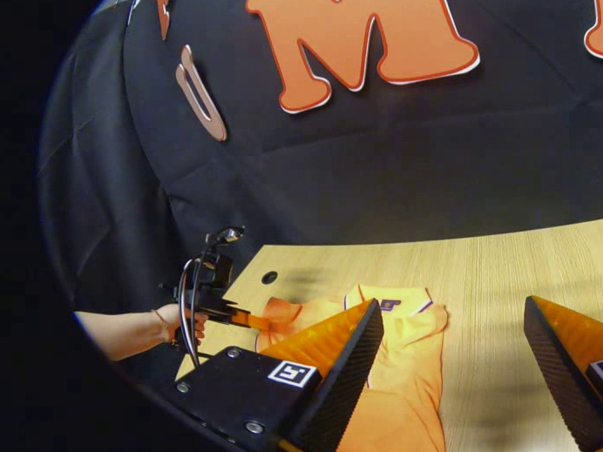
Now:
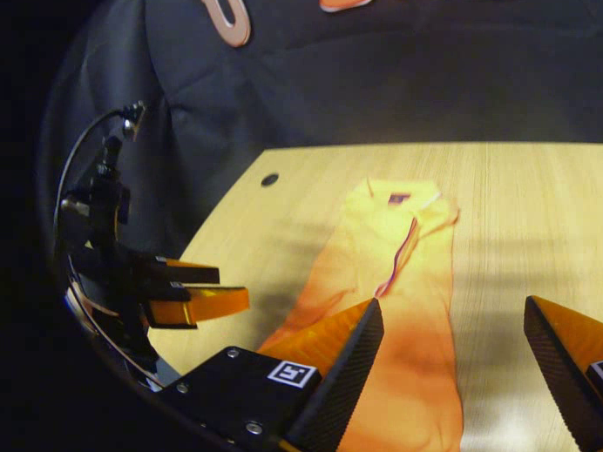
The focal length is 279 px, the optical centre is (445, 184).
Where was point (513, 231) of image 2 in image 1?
[507, 336]
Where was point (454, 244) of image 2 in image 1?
[443, 348]
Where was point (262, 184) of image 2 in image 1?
[263, 281]
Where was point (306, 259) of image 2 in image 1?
hidden
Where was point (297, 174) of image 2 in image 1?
[295, 273]
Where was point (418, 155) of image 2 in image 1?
[410, 253]
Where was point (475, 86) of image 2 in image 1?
[454, 182]
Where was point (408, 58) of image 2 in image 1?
[380, 160]
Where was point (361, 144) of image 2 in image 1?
[353, 240]
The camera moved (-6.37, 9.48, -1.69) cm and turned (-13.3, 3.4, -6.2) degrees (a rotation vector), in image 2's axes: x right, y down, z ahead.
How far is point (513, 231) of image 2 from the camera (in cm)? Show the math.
Same point in image 1: (507, 336)
Lens distortion: too large to triangulate
Depth ≈ 43.4 cm
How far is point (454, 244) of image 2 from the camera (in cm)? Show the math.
Same point in image 1: (443, 348)
Lens distortion: too large to triangulate
Depth ≈ 42.7 cm
